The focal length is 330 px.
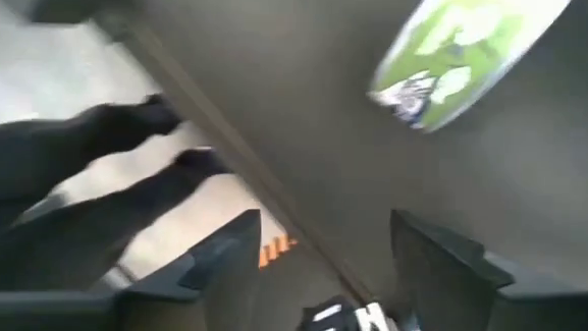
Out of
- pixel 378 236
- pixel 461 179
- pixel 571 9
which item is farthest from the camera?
pixel 378 236

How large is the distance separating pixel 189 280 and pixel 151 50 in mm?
211

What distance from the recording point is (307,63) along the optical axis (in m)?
0.204

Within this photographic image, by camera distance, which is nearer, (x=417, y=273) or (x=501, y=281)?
(x=501, y=281)

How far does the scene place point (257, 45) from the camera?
20.8 cm

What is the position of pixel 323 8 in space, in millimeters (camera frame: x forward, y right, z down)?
(190, 17, -90)

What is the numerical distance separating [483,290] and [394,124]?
0.154 m

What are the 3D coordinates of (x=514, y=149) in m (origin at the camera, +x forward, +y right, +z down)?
(0.191, 0.129, -0.010)

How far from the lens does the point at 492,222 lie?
0.212 m

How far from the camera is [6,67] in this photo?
1.116 metres

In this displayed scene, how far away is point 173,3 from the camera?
21.2cm

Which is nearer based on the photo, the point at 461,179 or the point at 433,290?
the point at 433,290

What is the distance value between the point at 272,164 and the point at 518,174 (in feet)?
0.513

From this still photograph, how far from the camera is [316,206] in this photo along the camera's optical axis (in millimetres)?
242

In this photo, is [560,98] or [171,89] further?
[171,89]

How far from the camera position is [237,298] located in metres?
0.079

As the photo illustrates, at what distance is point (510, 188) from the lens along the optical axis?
201 millimetres

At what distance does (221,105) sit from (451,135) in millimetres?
151

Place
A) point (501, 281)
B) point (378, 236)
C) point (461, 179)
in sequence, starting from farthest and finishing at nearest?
point (378, 236)
point (461, 179)
point (501, 281)

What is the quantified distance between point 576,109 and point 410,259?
15.8 centimetres

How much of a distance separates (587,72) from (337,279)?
20.5 centimetres

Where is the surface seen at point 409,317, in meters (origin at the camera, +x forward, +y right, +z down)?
(0.255, 0.090, 0.118)

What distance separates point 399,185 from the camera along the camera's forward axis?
219 mm
